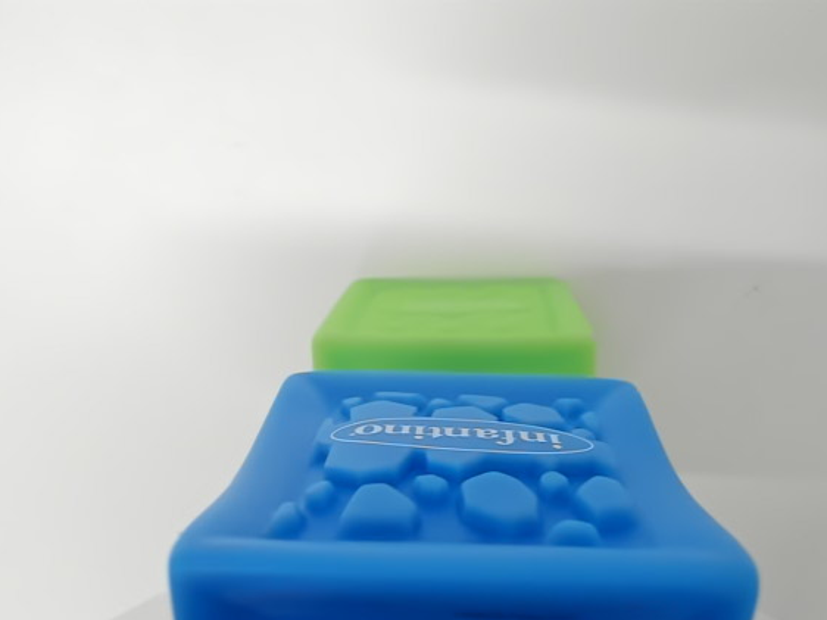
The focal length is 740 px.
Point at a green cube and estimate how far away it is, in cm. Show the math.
Pixel: (387, 324)
Edges: (324, 321), (591, 327)
Span in pixels = √((591 − 324)² + (327 − 321)²) = 267 px
Real span ≈ 5.4 cm
Depth = focal length × real span / span in pixels = 740 × 5.4 / 267 = 15.0 cm
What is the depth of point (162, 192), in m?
0.187
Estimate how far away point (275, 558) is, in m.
0.070
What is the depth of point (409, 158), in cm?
18.4
